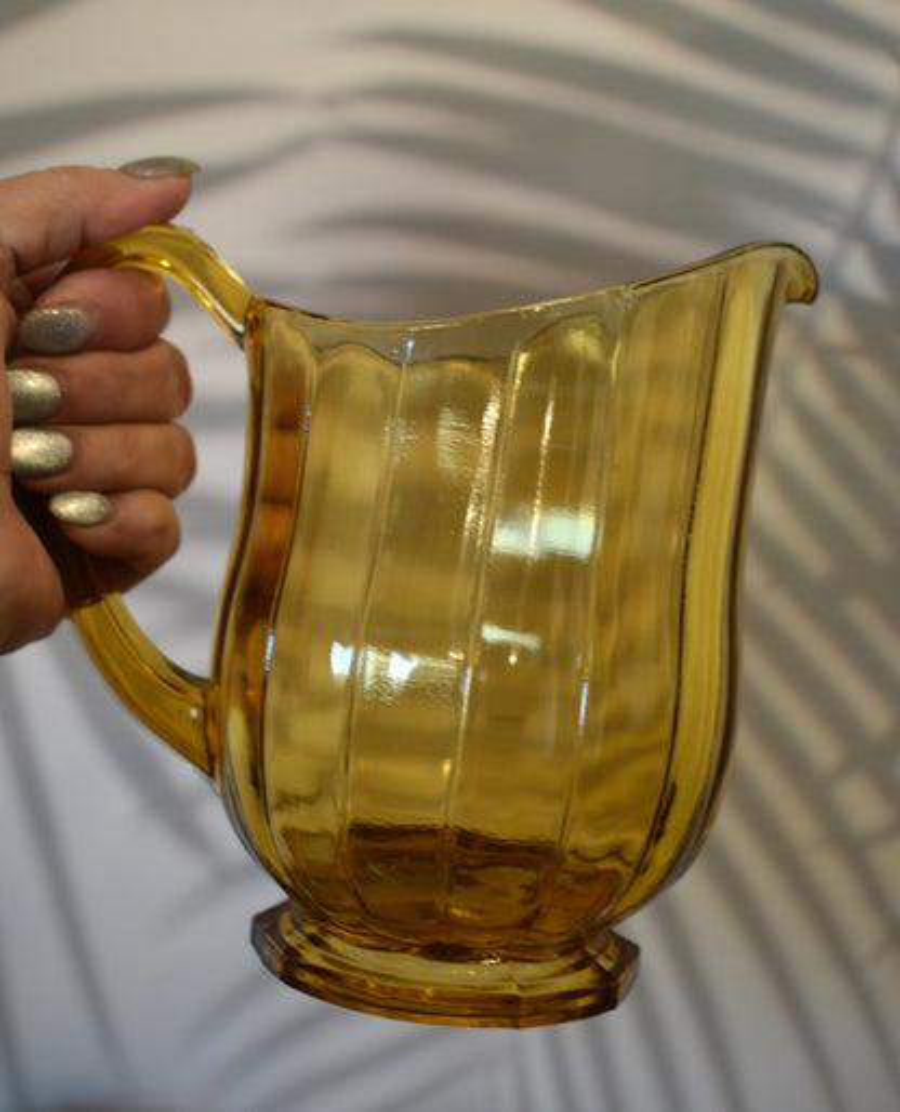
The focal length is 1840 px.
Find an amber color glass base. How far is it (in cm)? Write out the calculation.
Pixel: (446, 974)
Edge pixels: (260, 957), (624, 991)
Size in pixels = √((624 - 260)² + (991 - 957)²) = 366 px
Actual size ≈ 8.4 cm
Depth = focal length · actual size / size in pixels = 1840 · 8.4 / 366 = 42.2 cm
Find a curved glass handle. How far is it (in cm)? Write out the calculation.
Pixel: (85, 589)
Edge pixels: (141, 719), (171, 230)
Size in pixels = √((171 - 141)² + (719 - 230)²) = 490 px
Actual size ≈ 12.3 cm
Depth = focal length · actual size / size in pixels = 1840 · 12.3 / 490 = 46.2 cm
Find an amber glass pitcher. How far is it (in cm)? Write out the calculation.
Pixel: (470, 624)
Edge pixels: (386, 1013), (541, 306)
Size in pixels = √((541 - 386)² + (1013 - 306)²) = 724 px
Actual size ≈ 16.2 cm
Depth = focal length · actual size / size in pixels = 1840 · 16.2 / 724 = 41.2 cm
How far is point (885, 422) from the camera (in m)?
0.57
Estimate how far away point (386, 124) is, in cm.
58.9
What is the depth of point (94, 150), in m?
0.61
